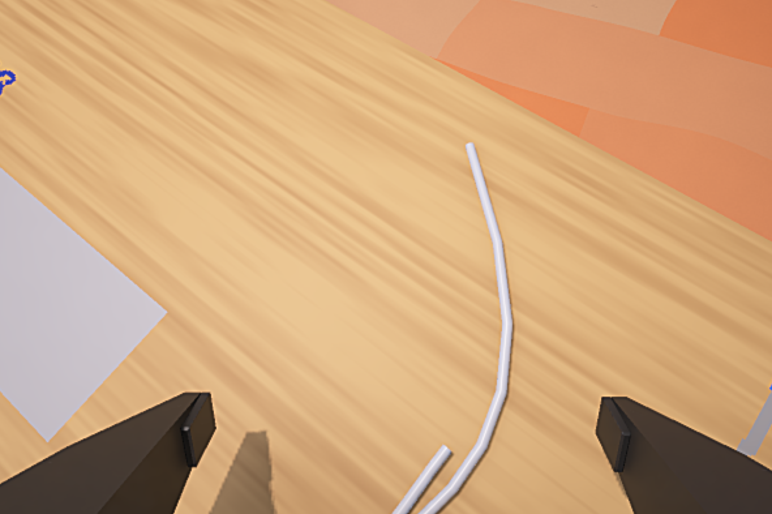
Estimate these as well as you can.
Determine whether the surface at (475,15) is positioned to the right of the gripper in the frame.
yes
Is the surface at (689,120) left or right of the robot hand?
right
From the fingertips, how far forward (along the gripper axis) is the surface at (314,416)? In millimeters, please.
16 millimetres
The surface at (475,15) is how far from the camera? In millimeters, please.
211 millimetres
